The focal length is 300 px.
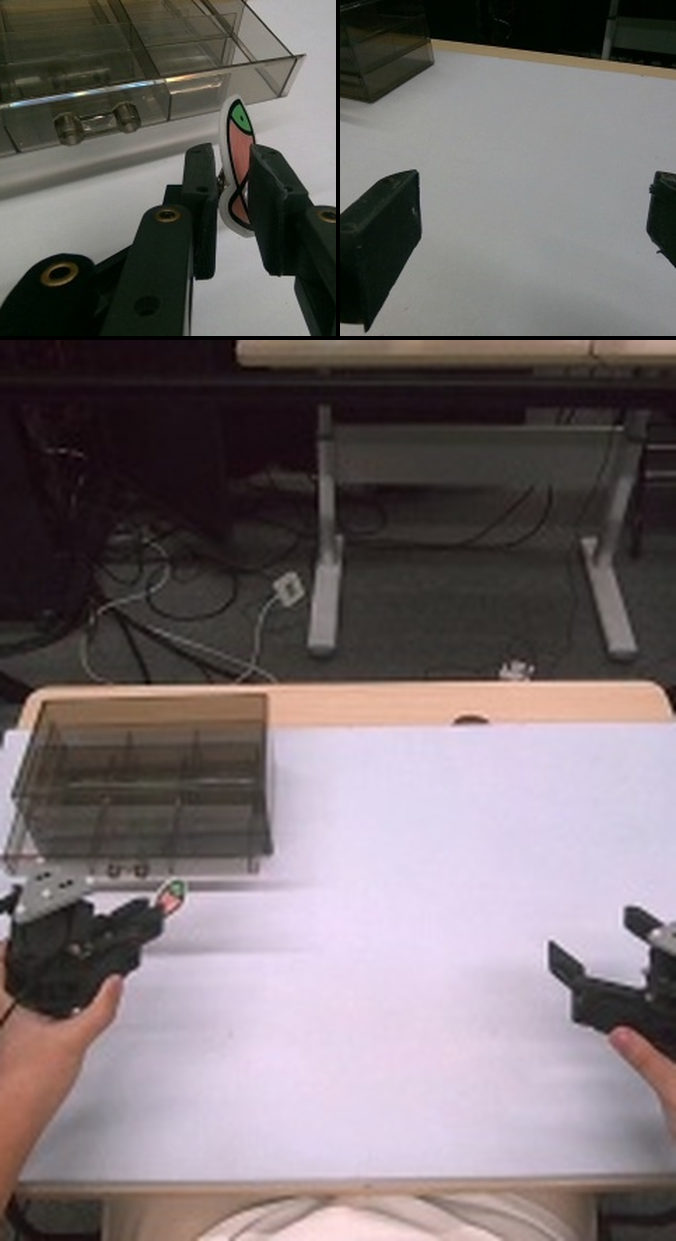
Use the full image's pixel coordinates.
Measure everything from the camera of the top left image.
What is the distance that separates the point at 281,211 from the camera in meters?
0.08

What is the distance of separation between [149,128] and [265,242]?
0.18m

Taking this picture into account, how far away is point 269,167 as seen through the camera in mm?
88

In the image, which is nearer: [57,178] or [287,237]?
[287,237]

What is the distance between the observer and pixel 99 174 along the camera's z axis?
0.728ft

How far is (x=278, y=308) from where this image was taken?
17.0 centimetres

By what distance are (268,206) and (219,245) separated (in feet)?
0.38

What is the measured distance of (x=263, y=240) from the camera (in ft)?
0.28

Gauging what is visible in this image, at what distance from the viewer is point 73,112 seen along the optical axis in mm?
137

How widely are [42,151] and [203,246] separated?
181 millimetres

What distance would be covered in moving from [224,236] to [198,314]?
5.1 centimetres

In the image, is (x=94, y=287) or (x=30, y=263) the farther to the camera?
(x=30, y=263)

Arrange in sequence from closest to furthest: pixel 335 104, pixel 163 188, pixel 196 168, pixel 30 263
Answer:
pixel 196 168 → pixel 30 263 → pixel 163 188 → pixel 335 104

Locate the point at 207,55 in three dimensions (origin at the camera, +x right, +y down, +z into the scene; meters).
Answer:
(0.029, -0.080, 0.213)

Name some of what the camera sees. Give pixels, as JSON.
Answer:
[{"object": "sticker", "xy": [236, 159]}, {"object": "drawer box", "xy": [89, 77]}]

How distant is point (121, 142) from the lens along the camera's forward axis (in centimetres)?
24.0

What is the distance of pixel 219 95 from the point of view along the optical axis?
159 millimetres

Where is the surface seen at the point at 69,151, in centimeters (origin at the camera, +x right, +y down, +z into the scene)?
(-7.0, -1.2, 23.3)
